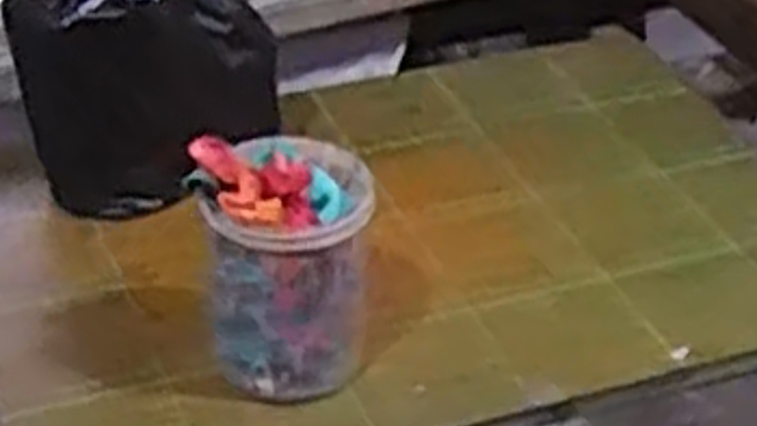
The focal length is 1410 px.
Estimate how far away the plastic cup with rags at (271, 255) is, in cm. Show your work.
Edges: (283, 136), (283, 404)
True size ≈ 15.4 cm
Size in pixels = 404 - 136 = 268 px
Distance from the camera = focal length · true size / size in pixels = 1410 · 15.4 / 268 = 81.0 cm
